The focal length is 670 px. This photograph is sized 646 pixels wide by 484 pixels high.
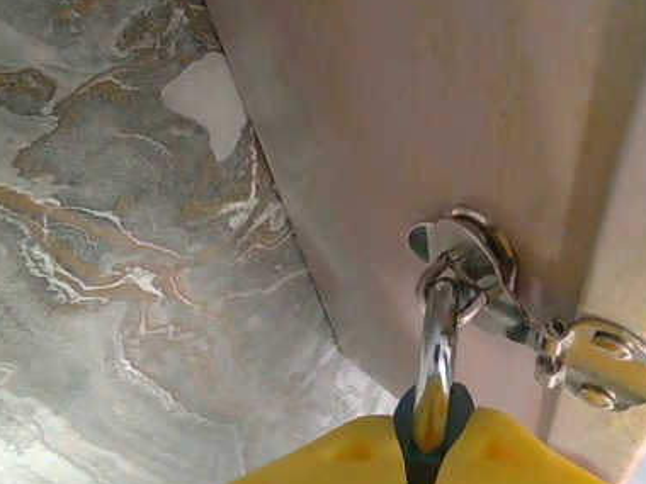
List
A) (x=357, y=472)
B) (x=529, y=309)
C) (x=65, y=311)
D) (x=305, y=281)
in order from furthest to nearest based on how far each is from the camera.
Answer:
1. (x=305, y=281)
2. (x=65, y=311)
3. (x=529, y=309)
4. (x=357, y=472)

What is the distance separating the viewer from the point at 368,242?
0.423 ft

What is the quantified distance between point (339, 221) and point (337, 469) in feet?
0.206

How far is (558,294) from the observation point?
3.53 inches

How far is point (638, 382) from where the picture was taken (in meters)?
0.088

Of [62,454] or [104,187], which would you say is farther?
[62,454]

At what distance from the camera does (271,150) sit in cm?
12.9

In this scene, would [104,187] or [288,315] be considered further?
[288,315]

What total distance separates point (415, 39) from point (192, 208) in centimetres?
6.4

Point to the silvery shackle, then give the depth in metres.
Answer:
[436, 348], 0.088 metres

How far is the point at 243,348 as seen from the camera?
16.6 cm

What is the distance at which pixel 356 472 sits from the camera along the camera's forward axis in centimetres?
7.5

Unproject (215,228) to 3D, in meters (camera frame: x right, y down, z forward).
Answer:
(-0.021, -0.003, 0.135)

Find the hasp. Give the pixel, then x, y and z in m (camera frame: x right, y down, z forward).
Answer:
(470, 257), at (0.021, 0.002, 0.094)

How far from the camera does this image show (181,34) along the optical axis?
4.12 inches

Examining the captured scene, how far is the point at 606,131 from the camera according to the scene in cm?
6.3

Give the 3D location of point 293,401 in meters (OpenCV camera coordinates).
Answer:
(-0.008, 0.047, 0.201)

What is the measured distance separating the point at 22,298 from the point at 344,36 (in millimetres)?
66

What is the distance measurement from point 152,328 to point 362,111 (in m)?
0.067
